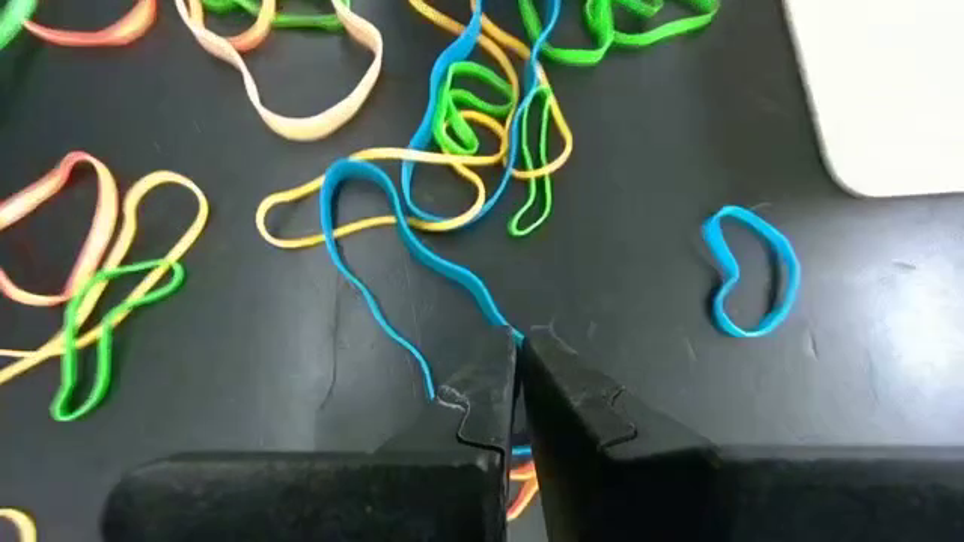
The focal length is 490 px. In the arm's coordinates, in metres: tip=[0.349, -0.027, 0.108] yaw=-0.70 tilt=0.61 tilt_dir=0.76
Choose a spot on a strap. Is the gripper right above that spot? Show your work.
Strap: pixel (731, 211)
Spot straight below the gripper: (484, 370)
Error right in the image ≈ 0.126 m
Error up in the image ≈ 0.079 m
Image right, in the arm's axes = (cos(yaw), sin(yaw)) = (cos(-0.70), sin(-0.70)) = (0.765, -0.644)
Image up, in the arm's axes = (-sin(yaw), cos(yaw)) = (0.644, 0.765)
Move = error right · image right + error up · image up = 0.126 · (0.765, -0.644) + 0.079 · (0.644, 0.765) = (0.147, -0.021) m
Target = tip + move = (0.349, -0.027) + (0.147, -0.021) = (0.496, -0.048) m
Length of the move = √(0.147² + (-0.021)²) = 0.148 m
Lined up (within 0.02 m)? 0.148 ≥ 0.02, so no
